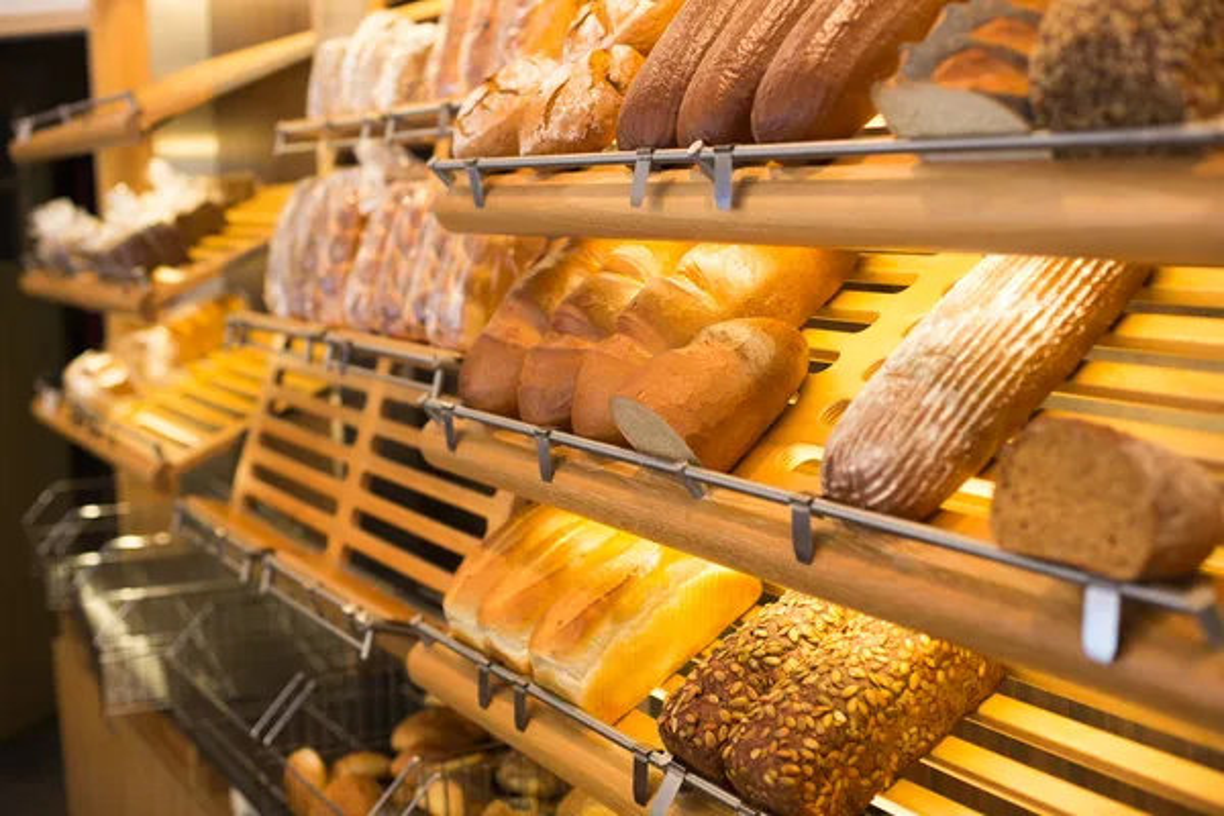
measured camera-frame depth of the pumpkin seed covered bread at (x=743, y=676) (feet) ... 5
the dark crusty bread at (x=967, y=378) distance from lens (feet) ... 4
